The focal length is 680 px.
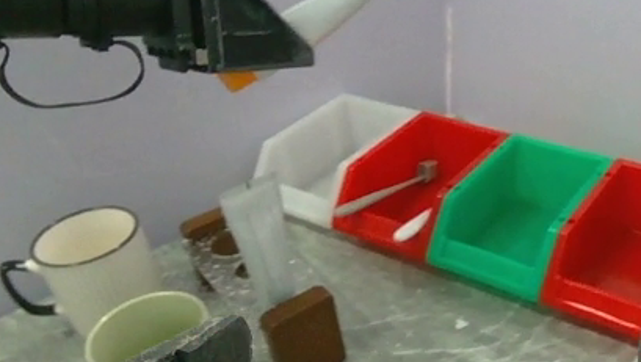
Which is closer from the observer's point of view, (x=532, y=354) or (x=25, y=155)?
(x=532, y=354)

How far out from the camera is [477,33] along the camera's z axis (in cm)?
88.3

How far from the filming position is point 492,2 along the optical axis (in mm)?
837

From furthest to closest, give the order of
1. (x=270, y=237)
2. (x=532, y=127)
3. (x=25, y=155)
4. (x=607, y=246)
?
1. (x=532, y=127)
2. (x=25, y=155)
3. (x=607, y=246)
4. (x=270, y=237)

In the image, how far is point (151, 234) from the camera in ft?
2.68

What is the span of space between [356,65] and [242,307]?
14.03 inches

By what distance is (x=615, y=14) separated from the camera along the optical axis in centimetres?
67.2

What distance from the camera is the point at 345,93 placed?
886mm

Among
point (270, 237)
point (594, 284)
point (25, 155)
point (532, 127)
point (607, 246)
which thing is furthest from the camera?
point (532, 127)

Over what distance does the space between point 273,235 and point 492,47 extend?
45.7 centimetres

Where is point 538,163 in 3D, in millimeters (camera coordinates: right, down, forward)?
(230, -20, 699)

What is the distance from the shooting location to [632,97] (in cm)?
68.3

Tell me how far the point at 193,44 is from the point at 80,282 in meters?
0.27

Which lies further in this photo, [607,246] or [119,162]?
[119,162]

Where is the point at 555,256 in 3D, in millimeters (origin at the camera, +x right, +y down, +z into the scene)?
(204, 64, 566)

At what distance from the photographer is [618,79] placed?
69.5 centimetres

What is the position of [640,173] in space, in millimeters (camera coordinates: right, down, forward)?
(310, -10, 622)

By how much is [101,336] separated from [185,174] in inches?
11.51

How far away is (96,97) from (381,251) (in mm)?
317

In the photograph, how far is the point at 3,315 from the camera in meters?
0.76

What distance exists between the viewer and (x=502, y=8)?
826mm

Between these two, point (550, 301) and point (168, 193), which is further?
point (168, 193)

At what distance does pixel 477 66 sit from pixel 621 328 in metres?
0.47
